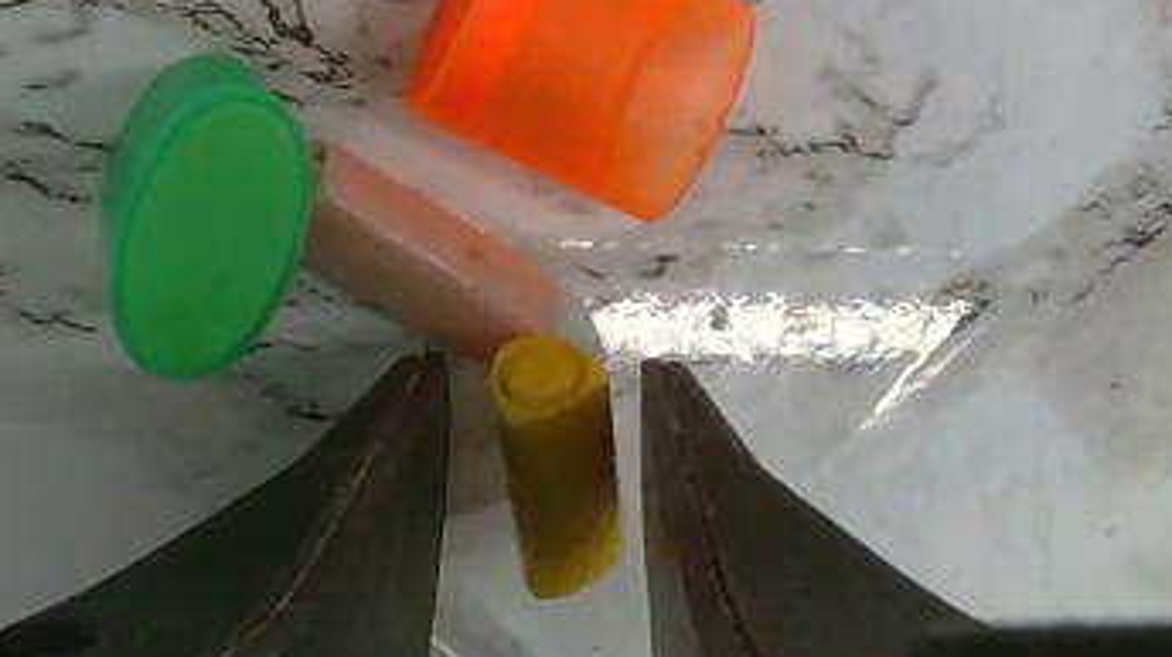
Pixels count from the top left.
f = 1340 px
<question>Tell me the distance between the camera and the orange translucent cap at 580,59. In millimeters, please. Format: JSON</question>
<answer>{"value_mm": 138}</answer>
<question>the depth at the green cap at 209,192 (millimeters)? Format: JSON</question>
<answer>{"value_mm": 112}</answer>
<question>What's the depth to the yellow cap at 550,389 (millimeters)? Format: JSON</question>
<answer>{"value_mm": 140}</answer>
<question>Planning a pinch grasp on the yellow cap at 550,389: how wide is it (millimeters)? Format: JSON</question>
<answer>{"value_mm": 11}</answer>
